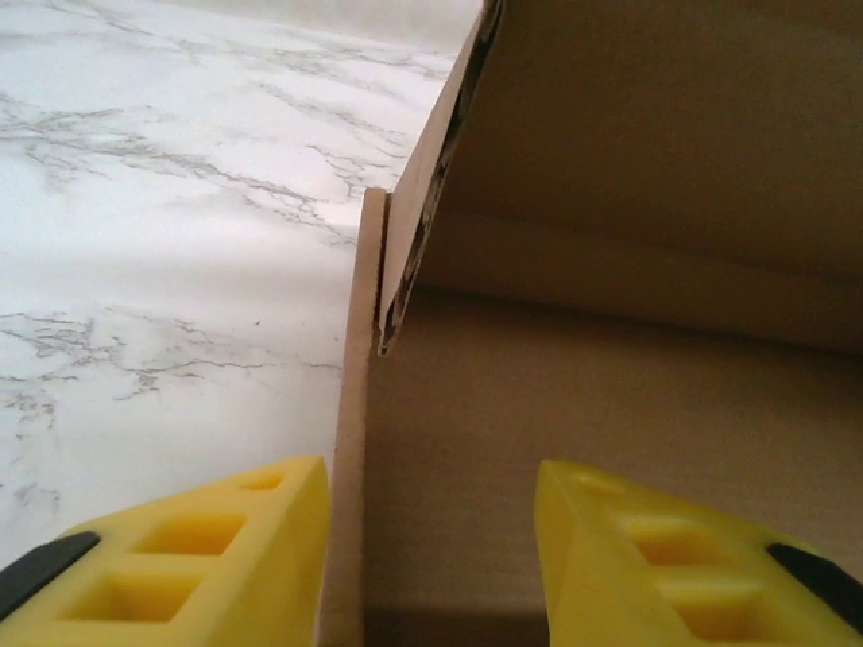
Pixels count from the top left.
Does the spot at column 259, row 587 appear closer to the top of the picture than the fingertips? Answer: no
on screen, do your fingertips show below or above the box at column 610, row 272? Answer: below
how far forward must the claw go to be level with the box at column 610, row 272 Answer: 11.7cm
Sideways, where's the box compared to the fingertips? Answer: 6.6cm to the right
